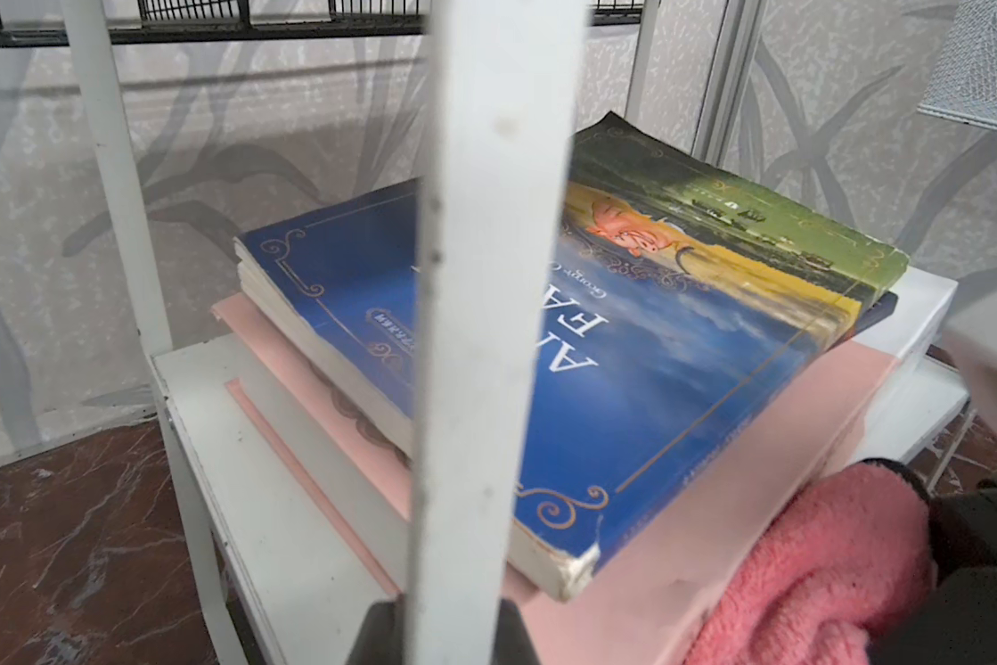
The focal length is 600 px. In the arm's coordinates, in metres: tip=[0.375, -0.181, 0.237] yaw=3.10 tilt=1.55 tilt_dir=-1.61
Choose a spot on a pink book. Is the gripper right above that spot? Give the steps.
Pink book: at (612, 641)
Spot straight below the gripper: below the image
Gap right in the image ≈ 0.036 m
Gap up in the image ≈ 0.016 m
Image right, in the arm's axes = (cos(yaw), sin(yaw)) = (cos(3.10), sin(3.10)) = (-0.999, 0.042)
Image up, in the arm's axes = (-sin(yaw), cos(yaw)) = (-0.042, -0.999)
Move = gap right · image right + gap up · image up = 0.036 · (-0.999, 0.042) + 0.016 · (-0.042, -0.999) = (-0.037, -0.014) m
Goal = tip + move = (0.375, -0.181) + (-0.037, -0.014) = (0.338, -0.195) m
Length of the move = √((-0.037)² + (-0.014)²) = 0.040 m
Lined up (within 0.02 m)? 0.040 ≥ 0.02, so no
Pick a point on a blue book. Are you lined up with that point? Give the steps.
Blue book: at (706, 284)
Spot straight below the gripper: below the image
Gap right in the image ≈ 0.092 m
Gap up in the image ≈ 0.122 m
Image right, in the arm's axes = (cos(yaw), sin(yaw)) = (cos(3.10), sin(3.10)) = (-0.999, 0.042)
Image up, in the arm's axes = (-sin(yaw), cos(yaw)) = (-0.042, -0.999)
Move = gap right · image right + gap up · image up = 0.092 · (-0.999, 0.042) + 0.122 · (-0.042, -0.999) = (-0.097, -0.118) m
Goal = tip + move = (0.375, -0.181) + (-0.097, -0.118) = (0.278, -0.299) m
Length of the move = √((-0.097)² + (-0.118)²) = 0.153 m
Lined up (within 0.02 m)? 0.153 ≥ 0.02, so no
